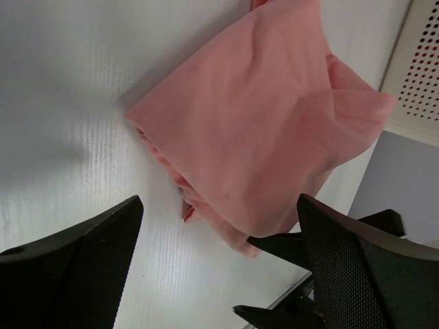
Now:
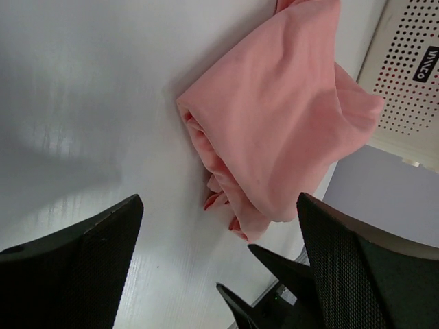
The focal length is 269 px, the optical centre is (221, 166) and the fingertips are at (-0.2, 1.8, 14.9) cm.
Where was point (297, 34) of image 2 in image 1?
[265, 36]
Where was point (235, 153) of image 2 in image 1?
[197, 167]
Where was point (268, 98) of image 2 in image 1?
[238, 106]
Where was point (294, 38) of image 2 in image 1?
[263, 41]
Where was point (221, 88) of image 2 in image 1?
[175, 101]
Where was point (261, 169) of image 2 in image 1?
[232, 182]
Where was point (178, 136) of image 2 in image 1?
[137, 151]
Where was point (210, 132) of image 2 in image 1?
[164, 148]
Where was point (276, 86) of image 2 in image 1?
[247, 93]
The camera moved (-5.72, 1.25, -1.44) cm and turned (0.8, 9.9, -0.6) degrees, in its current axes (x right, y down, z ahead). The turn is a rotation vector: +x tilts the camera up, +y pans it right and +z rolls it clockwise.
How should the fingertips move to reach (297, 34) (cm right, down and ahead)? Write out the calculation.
Same point in image 1: (265, 36)
Lens distortion: small
With the camera's turn undone = (265, 36) rotated by (-0.8, -9.9, 0.6) degrees = (219, 43)
Shift in x = 219 - 297 = -78 px
Pixels from centre = 219 - 221 = -2 px
Depth = (focal length × move right - pixels from centre × move ahead) / shift = (269 × (-5.72) - (-2) × (-1.44)) / (-78) = (-1538.68 - 2.88) / (-78) = -1541.56 / (-78) = 19.8 cm
Right of the camera = (x - centre x) × depth / focal length = (297 - 221) × 19.8 / 269 = 5.6 cm
Down from the camera = (y - centre y) × depth / focal length = (34 - 166) × 19.8 / 269 = -9.7 cm
From the fingertips = (right, down, depth) - fingertips = (5.6, -9.7, 19.8) - (-0.2, 1.8, 14.9) = (5.8, -11.5, 4.9) cm
Between the fingers? no
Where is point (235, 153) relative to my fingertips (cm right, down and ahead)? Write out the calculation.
Same point in image 1: (197, 167)
Lens distortion: small
With the camera's turn undone = (197, 167) rotated by (-0.8, -9.9, 0.6) degrees = (149, 170)
Shift in x = 149 - 235 = -86 px
Pixels from centre = 149 - 221 = -72 px
Depth = (focal length × move right - pixels from centre × move ahead) / shift = (269 × (-5.72) - (-72) × (-1.44)) / (-86) = (-1538.68 - 103.68) / (-86) = -1642.36 / (-86) = 19.1 cm
Right of the camera = (x - centre x) × depth / focal length = (235 - 221) × 19.1 / 269 = 1.0 cm
Down from the camera = (y - centre y) × depth / focal length = (153 - 166) × 19.1 / 269 = -0.9 cm
From the fingertips = (right, down, depth) - fingertips = (1.0, -0.9, 19.1) - (-0.2, 1.8, 14.9) = (1.2, -2.7, 4.2) cm
Between the fingers? no
